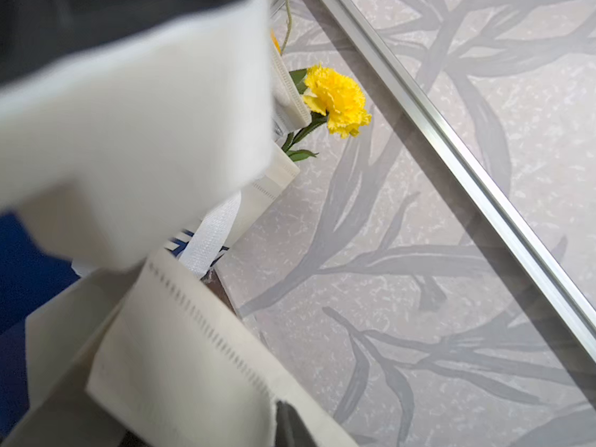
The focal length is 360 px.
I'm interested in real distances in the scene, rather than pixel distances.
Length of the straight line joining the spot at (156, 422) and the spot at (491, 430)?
Approximately 56.7 cm
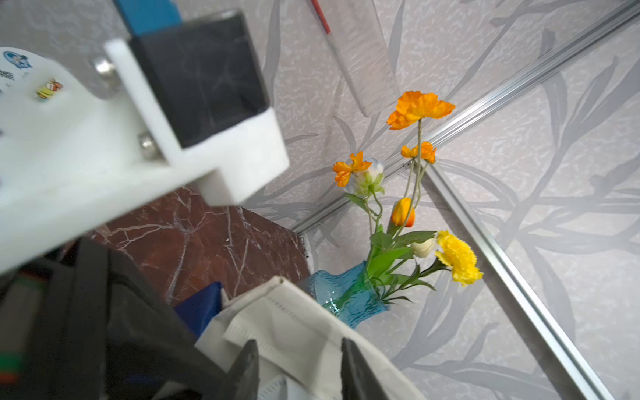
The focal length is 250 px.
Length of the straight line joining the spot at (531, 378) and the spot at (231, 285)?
Approximately 53.6 cm
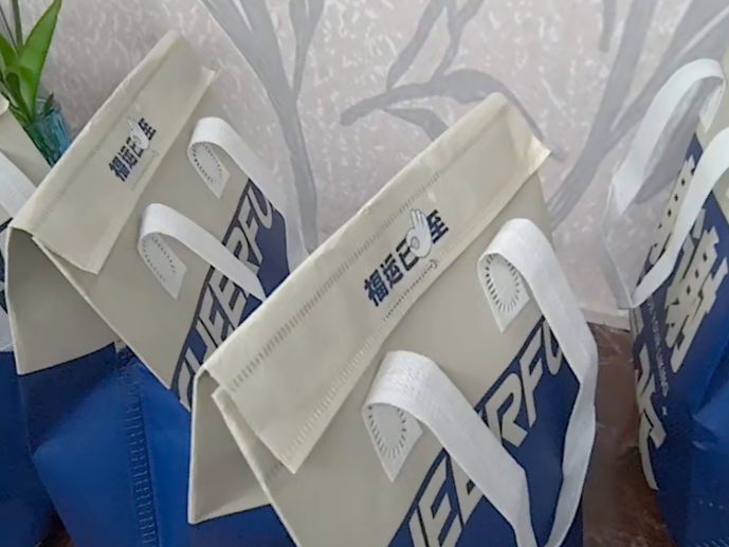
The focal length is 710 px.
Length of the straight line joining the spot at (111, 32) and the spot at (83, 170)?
Approximately 52.4 cm
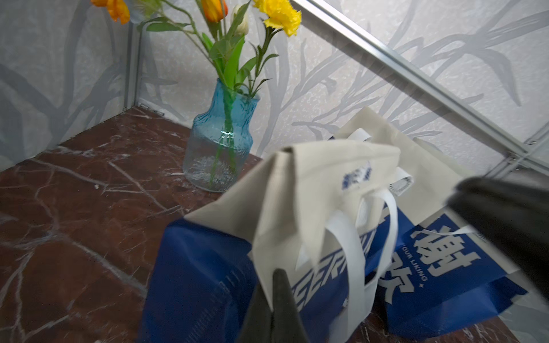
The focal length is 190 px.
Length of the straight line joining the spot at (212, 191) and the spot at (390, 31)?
Approximately 57.7 cm
